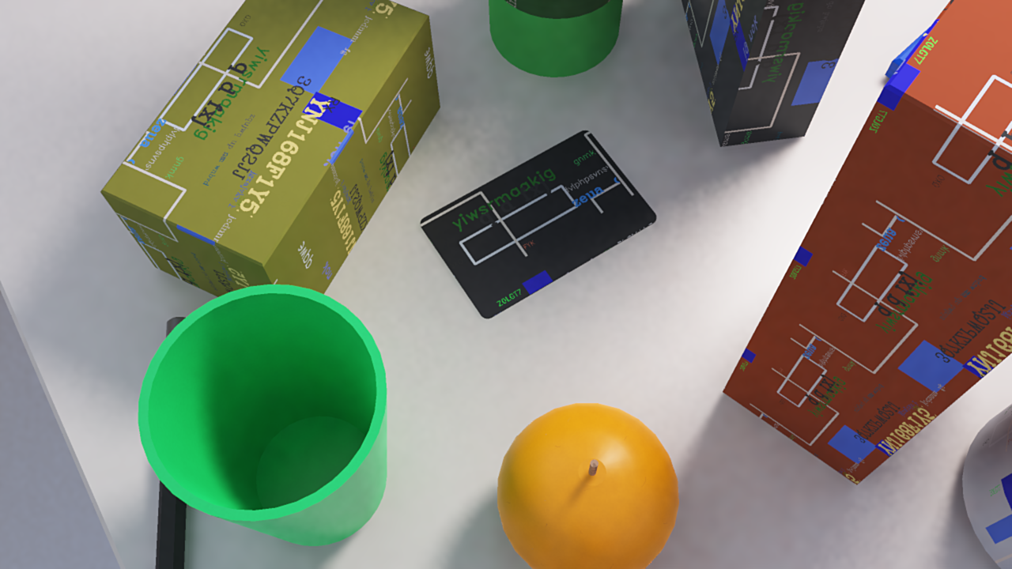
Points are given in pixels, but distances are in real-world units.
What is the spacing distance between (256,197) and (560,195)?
0.434 feet

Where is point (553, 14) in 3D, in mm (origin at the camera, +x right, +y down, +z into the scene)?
(20, -111, 425)

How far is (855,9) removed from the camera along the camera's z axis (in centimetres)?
37.1

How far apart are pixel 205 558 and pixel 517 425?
4.89 inches

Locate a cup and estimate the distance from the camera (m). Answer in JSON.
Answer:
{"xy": [270, 414], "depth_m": 0.378}

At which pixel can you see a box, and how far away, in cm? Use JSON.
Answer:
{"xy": [280, 143], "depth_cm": 37.5}

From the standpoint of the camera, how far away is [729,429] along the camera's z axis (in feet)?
1.287

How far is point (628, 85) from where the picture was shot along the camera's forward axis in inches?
18.14

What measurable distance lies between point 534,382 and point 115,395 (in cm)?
16.3

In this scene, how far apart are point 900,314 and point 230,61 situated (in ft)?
0.843

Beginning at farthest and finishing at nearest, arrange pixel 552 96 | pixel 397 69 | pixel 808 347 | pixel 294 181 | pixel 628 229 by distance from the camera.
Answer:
pixel 552 96 → pixel 628 229 → pixel 397 69 → pixel 294 181 → pixel 808 347

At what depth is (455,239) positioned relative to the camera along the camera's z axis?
42.8 centimetres

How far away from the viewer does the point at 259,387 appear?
361 millimetres

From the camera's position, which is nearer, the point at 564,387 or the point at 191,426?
the point at 191,426

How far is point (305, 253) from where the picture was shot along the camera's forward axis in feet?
1.259

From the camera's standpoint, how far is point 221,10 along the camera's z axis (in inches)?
18.98

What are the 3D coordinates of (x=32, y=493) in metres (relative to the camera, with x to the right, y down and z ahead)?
(-0.506, 0.223, 1.101)

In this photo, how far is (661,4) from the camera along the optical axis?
480 mm

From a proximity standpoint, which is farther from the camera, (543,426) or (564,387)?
(564,387)
